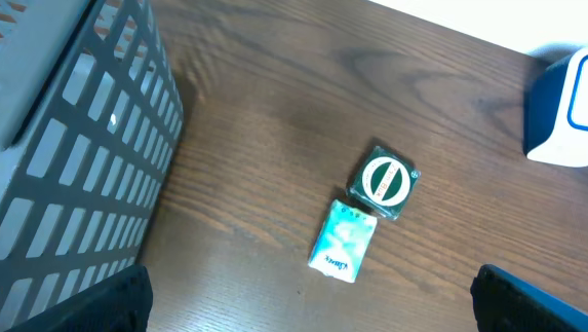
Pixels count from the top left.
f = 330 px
Can you tell me which is farther away, the spot at pixel (x=91, y=116) or the spot at pixel (x=442, y=321)?
1: the spot at pixel (x=442, y=321)
2: the spot at pixel (x=91, y=116)
Answer:
1
please estimate depth for the spot at pixel (x=263, y=61)
1: 427 mm
2: 299 mm
Answer:
1
What's the distance from my viewpoint to the spot at pixel (x=511, y=163)?
1: 416 mm
2: 236 mm
3: 733 mm
Answer:
1
The spot at pixel (x=66, y=28) vs the spot at pixel (x=246, y=272), which is nearer the lens?
1: the spot at pixel (x=246, y=272)
2: the spot at pixel (x=66, y=28)
Answer:
2
How far does the spot at pixel (x=11, y=175) lie from the point of view of this shot?
1: 128 mm
2: 259 mm
Answer:
1
Please give distance of the spot at pixel (x=263, y=61) from the spot at pixel (x=442, y=321).
1: 178 mm
2: 377 mm
3: 84 mm
Answer:
2
